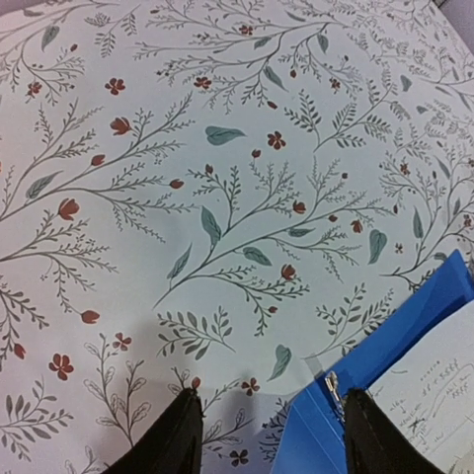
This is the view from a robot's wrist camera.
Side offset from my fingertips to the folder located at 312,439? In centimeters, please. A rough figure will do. Close to 3 centimeters to the right.
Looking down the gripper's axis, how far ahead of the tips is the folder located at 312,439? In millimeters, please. The folder located at 312,439: 70 millimeters.
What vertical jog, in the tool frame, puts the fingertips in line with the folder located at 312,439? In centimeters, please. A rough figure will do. It's 14 centimeters down.
